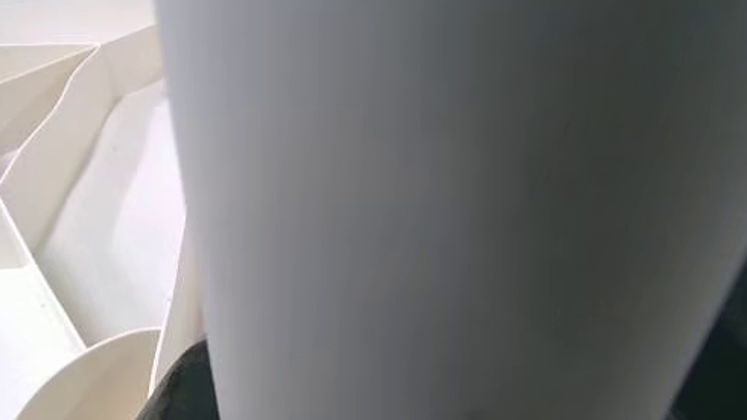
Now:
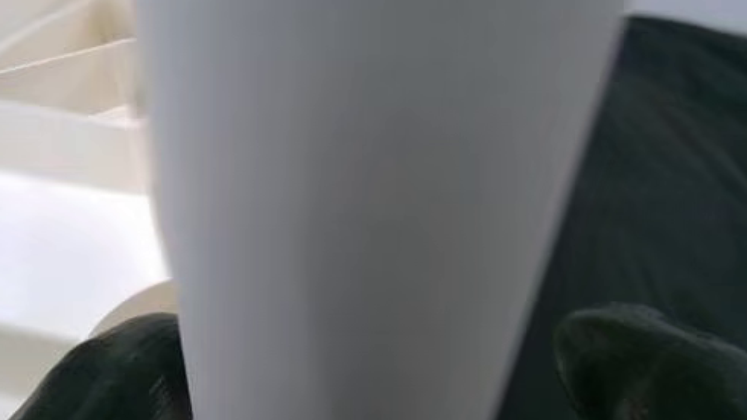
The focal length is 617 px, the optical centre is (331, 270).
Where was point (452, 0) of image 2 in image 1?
out of view
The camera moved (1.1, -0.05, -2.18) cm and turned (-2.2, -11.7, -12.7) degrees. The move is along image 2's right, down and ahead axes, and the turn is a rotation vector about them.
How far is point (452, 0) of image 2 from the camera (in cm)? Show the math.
Same point in image 1: out of view, so can't triangulate
Depth ≈ 5.5 cm
